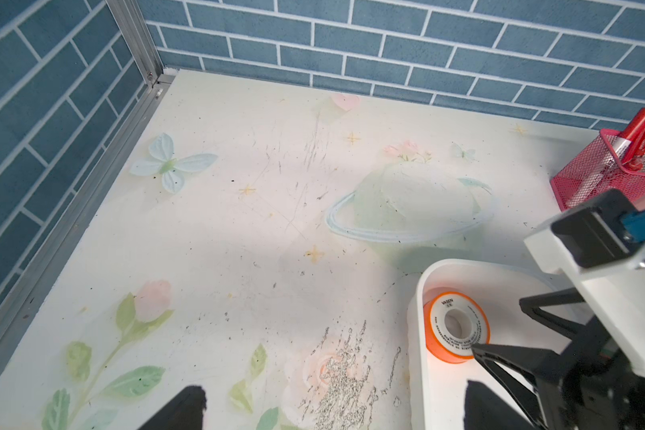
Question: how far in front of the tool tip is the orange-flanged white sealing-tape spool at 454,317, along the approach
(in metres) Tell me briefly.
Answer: About 0.16 meters, forward only.

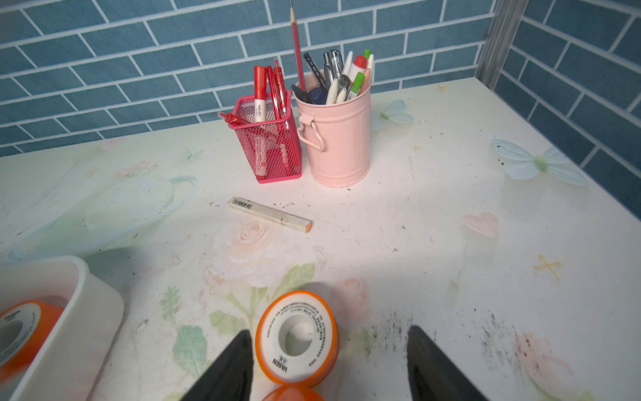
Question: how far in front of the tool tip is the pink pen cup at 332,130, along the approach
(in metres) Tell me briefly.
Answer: About 0.21 meters, forward only.

